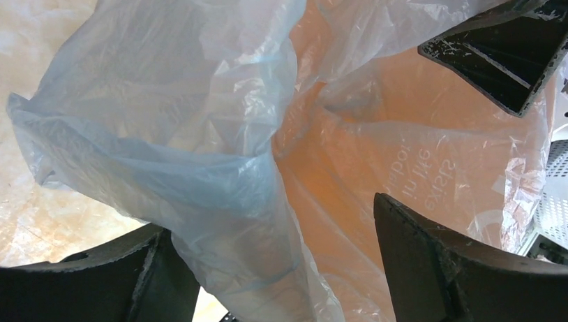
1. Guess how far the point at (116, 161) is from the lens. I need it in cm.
8.9 cm
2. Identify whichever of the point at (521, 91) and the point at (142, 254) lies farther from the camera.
The point at (521, 91)
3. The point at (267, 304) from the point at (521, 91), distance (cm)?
16.9 cm
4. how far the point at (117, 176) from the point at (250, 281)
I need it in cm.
5.3 cm
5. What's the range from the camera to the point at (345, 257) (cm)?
21.7 cm
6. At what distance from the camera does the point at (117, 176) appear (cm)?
9.0 cm
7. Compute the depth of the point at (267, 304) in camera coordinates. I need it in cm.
10.6 cm
